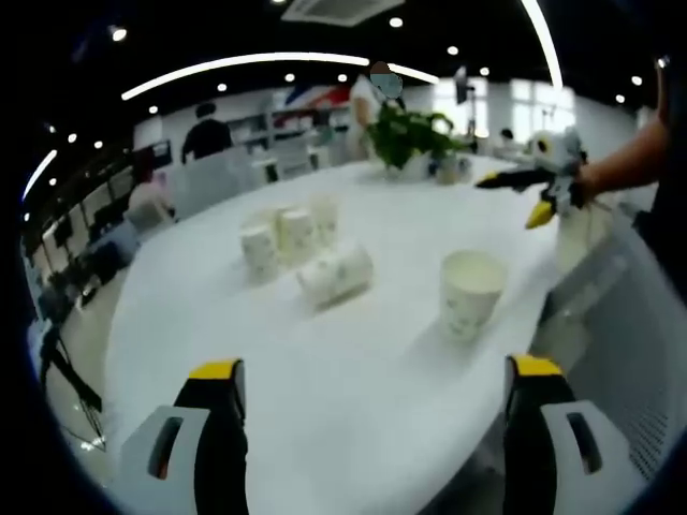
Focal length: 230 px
1. In a nearest-first ordering of the leafy green plant and the paper cup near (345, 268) by distance from the camera, would placing the paper cup second be wrong or correct? Format: JSON
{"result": "wrong"}
2. Consider two claims. First: the paper cup is farther from the lens than the leafy green plant. Second: the leafy green plant is farther from the lens than the paper cup. Which one is correct, the second claim or the first claim? Format: JSON
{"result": "the second claim"}
